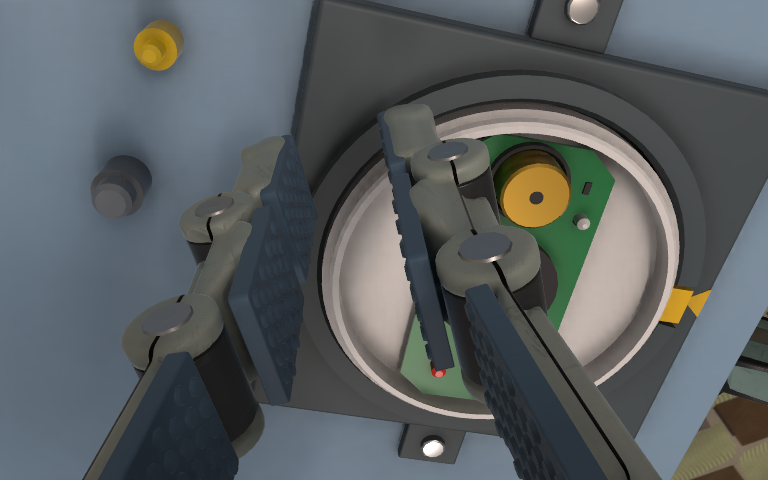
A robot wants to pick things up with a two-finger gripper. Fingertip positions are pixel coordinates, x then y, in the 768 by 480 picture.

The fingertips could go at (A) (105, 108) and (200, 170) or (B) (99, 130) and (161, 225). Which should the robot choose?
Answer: B

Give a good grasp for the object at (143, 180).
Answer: [[69, 146], [180, 211]]

